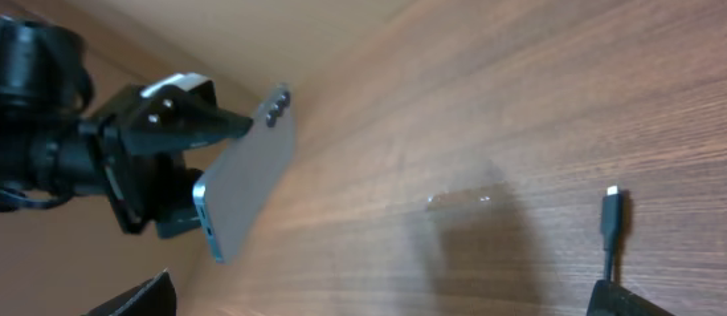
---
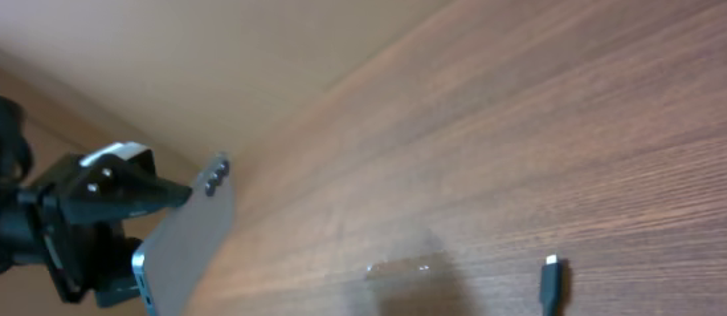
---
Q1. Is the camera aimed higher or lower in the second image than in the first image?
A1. higher

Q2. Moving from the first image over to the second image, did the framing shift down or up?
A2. up

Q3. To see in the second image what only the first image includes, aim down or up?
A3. down

